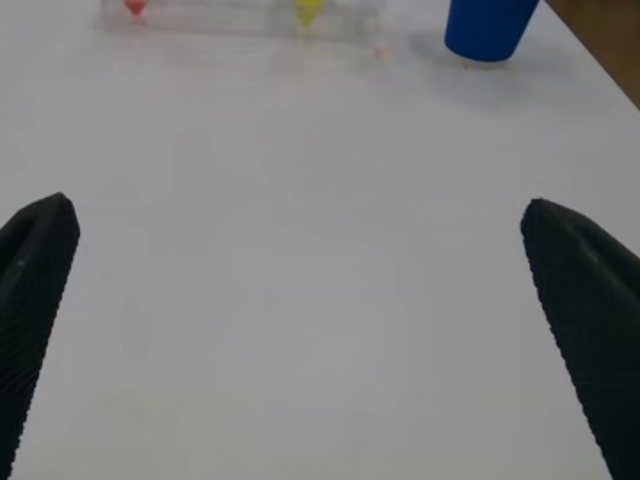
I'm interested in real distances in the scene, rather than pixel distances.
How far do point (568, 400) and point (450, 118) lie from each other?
0.772 ft

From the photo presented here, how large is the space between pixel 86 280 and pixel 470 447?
0.646ft

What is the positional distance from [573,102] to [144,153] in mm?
336

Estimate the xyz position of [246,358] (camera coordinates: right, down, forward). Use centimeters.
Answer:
(-3.5, 5.5, 26.5)

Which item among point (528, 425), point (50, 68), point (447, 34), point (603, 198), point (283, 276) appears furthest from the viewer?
point (447, 34)

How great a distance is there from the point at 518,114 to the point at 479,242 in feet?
0.523

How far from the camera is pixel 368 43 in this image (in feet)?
1.700

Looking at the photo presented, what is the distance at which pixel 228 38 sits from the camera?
0.501 m

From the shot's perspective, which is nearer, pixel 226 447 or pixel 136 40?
pixel 226 447

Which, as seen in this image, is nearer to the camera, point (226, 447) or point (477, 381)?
point (226, 447)

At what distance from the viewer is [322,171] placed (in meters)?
0.375

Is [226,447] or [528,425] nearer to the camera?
[226,447]

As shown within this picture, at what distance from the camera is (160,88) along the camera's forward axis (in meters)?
0.429

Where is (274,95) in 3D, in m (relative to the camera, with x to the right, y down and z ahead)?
(-0.035, -0.110, 0.438)

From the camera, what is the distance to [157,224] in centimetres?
32.0

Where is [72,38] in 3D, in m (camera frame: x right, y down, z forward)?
(-0.212, -0.173, 0.472)

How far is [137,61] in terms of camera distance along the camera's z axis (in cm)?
45.5

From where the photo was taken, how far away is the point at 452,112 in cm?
44.8

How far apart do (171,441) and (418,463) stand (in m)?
0.101

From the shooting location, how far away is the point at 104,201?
0.328m

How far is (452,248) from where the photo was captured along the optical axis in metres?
0.337

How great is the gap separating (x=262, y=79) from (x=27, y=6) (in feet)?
0.818

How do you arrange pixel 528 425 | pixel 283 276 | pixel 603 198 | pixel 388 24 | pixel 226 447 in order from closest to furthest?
pixel 226 447 → pixel 528 425 → pixel 283 276 → pixel 603 198 → pixel 388 24
